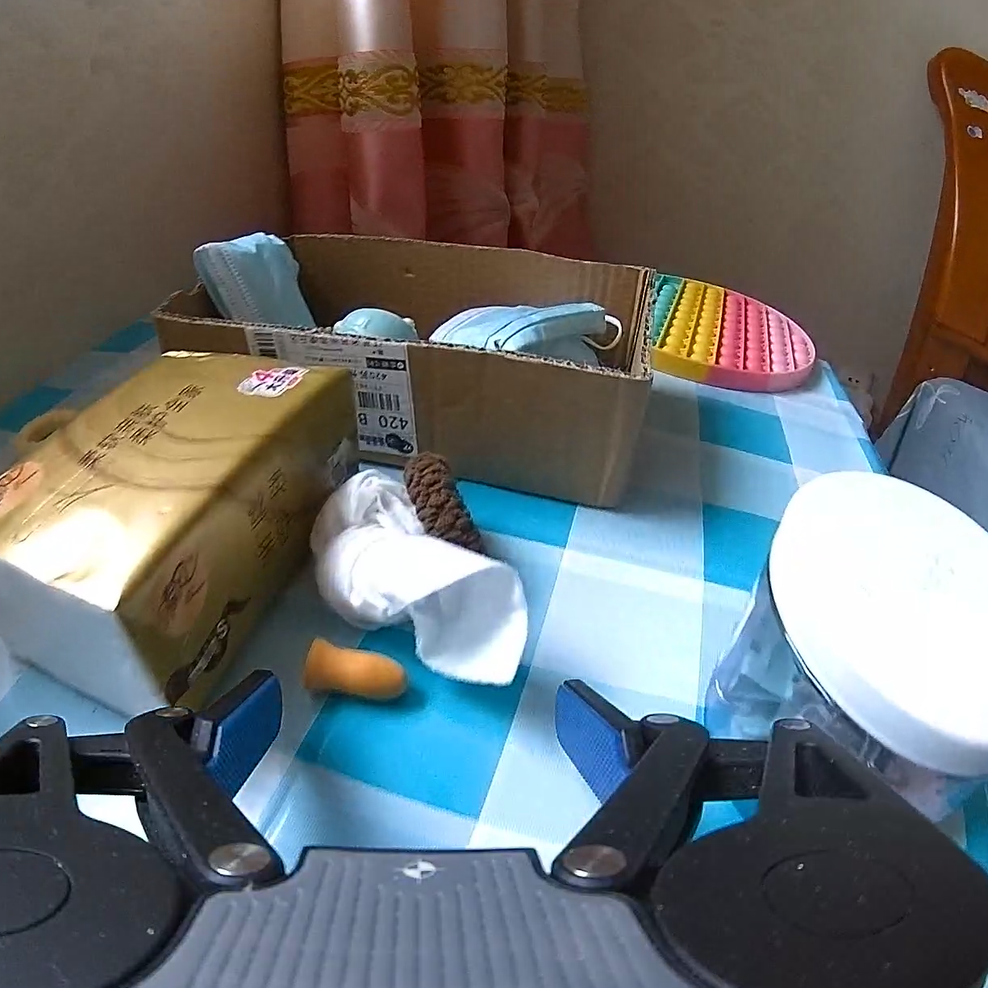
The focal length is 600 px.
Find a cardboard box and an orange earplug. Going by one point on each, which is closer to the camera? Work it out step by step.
Cardboard box: at (531, 424), depth ≈ 22.8 cm
Orange earplug: at (356, 672), depth ≈ 17.2 cm
Compare the depths: 17.2 < 22.8
Answer: orange earplug
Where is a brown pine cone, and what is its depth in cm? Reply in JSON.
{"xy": [428, 479], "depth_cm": 19.6}
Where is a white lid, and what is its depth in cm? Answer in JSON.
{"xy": [912, 618], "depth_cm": 10.5}
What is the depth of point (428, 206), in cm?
56.4
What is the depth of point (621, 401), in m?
0.208
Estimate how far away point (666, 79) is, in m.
0.722
